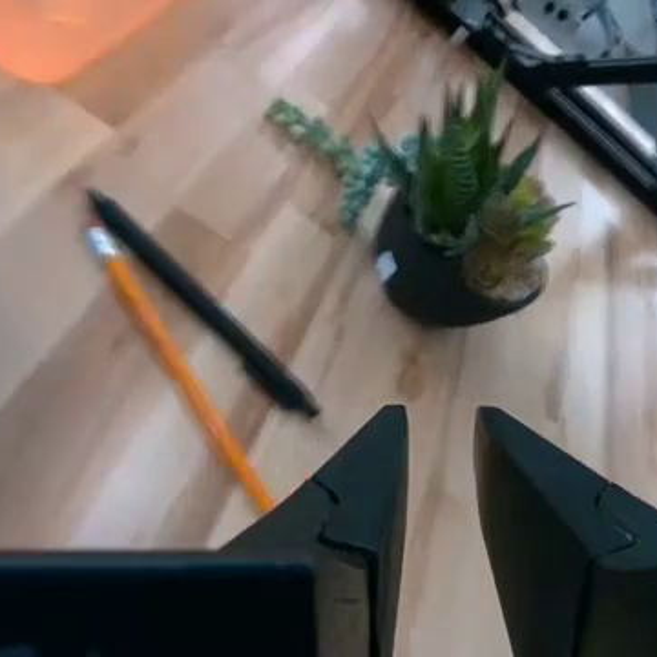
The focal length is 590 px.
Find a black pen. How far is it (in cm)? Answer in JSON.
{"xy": [265, 367], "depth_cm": 27.7}
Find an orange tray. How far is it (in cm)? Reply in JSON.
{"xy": [41, 37], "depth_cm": 30.1}
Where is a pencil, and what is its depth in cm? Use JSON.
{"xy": [134, 302], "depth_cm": 25.7}
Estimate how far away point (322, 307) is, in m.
0.32
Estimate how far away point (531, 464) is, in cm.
7.9
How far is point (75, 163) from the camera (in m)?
0.28
